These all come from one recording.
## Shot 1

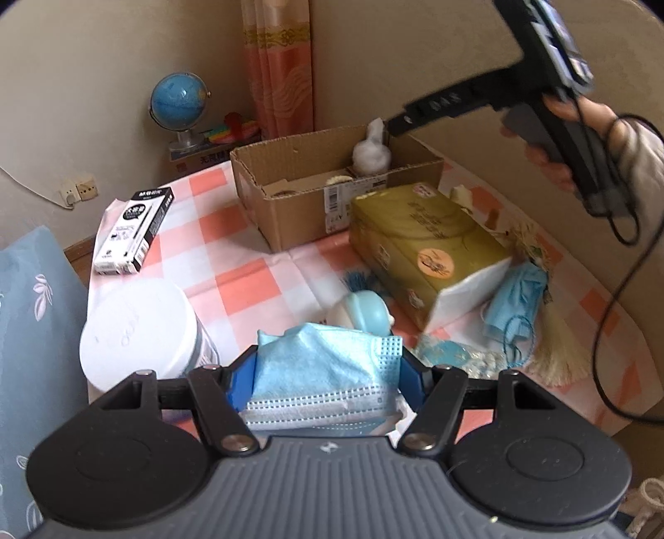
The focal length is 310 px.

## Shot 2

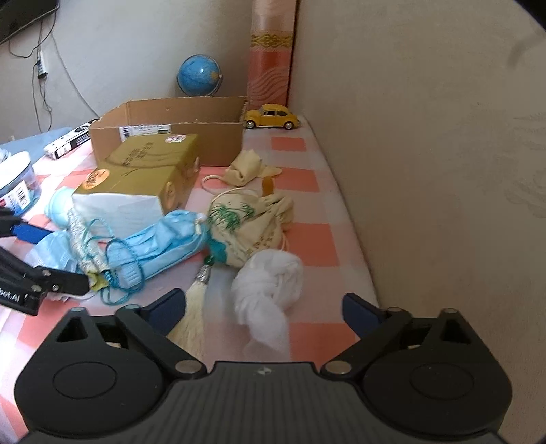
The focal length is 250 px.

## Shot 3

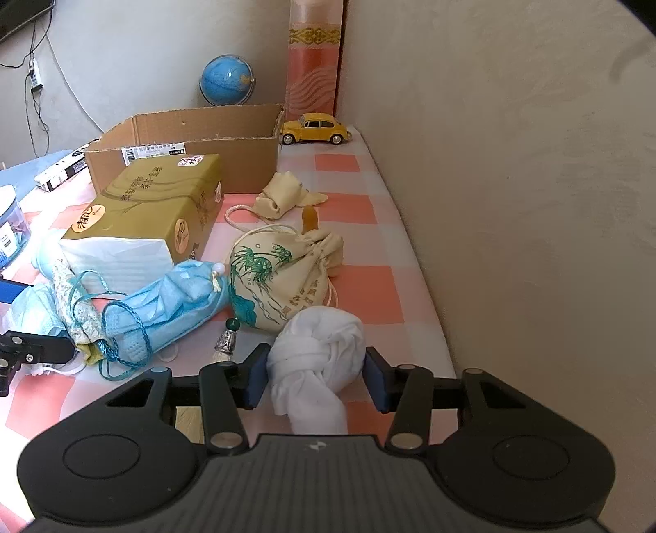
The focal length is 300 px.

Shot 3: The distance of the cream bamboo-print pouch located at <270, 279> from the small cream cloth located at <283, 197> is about 11.5 cm.
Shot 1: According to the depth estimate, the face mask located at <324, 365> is 12.6 cm from the camera.
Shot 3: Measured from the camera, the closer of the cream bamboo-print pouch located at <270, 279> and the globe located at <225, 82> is the cream bamboo-print pouch.
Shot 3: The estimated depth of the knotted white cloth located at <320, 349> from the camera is 12.5 cm.
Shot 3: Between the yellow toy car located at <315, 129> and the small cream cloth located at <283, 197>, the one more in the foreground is the small cream cloth.
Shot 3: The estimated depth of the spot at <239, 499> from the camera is 4.0 cm.
